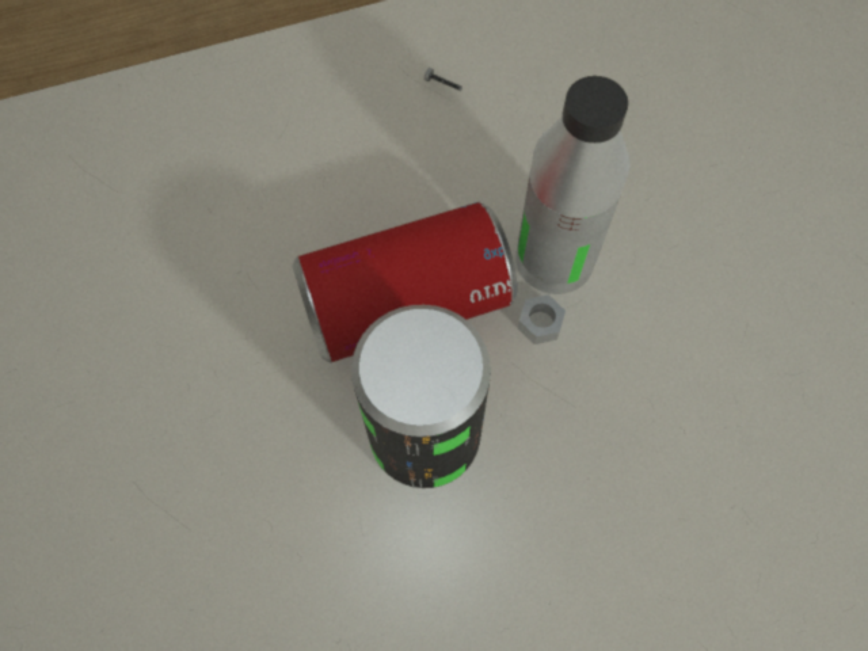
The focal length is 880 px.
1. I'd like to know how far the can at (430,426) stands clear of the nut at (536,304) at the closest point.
5.6 cm
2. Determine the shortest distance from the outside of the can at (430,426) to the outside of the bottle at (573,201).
8.6 cm
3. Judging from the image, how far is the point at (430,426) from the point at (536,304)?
16.6 cm
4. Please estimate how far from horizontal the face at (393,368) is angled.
0 degrees
